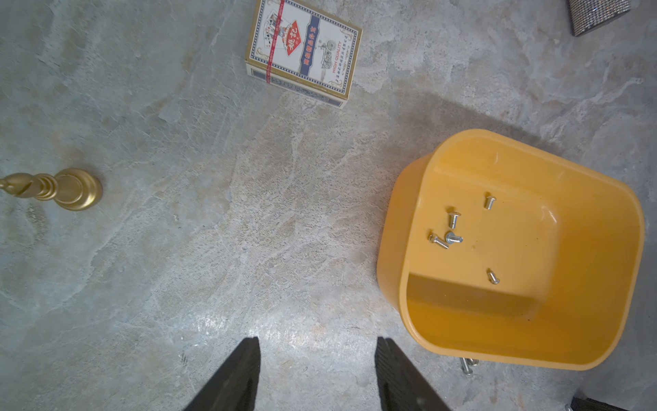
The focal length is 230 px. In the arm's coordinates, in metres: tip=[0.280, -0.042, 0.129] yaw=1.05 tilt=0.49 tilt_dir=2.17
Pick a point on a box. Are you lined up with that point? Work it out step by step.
Box: pixel (311, 62)
Where the gripper would land: (290, 270)
Gap right in the picture ≈ 0.016 m
Gap up in the picture ≈ 0.165 m
Picture right, in the arm's axes = (cos(yaw), sin(yaw)) = (cos(1.05), sin(1.05)) = (0.498, 0.867)
Picture up, in the arm's axes = (-sin(yaw), cos(yaw)) = (-0.867, 0.498)
Move = gap right × picture right + gap up × picture up = 0.016 × (0.498, 0.867) + 0.165 × (-0.867, 0.498) = (-0.135, 0.096) m
Goal = tip + move = (0.280, -0.042) + (-0.135, 0.096) = (0.145, 0.054) m
Distance to move = √((-0.135)² + 0.096²) = 0.166 m
Lined up (within 0.02 m)? 0.166 ≥ 0.02, so no
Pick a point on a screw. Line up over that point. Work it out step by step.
Screw: pixel (455, 214)
Where the gripper would land: (290, 270)
Gap right in the picture ≈ 0.166 m
Gap up in the picture ≈ 0.046 m
Picture right, in the arm's axes = (cos(yaw), sin(yaw)) = (cos(1.05), sin(1.05)) = (0.498, 0.867)
Picture up, in the arm's axes = (-sin(yaw), cos(yaw)) = (-0.867, 0.498)
Move = gap right × picture right + gap up × picture up = 0.166 × (0.498, 0.867) + 0.046 × (-0.867, 0.498) = (0.043, 0.167) m
Goal = tip + move = (0.280, -0.042) + (0.043, 0.167) = (0.323, 0.125) m
Distance to move = √(0.043² + 0.167²) = 0.172 m
Lined up before moving (within 0.02 m)? 0.172 ≥ 0.02, so no
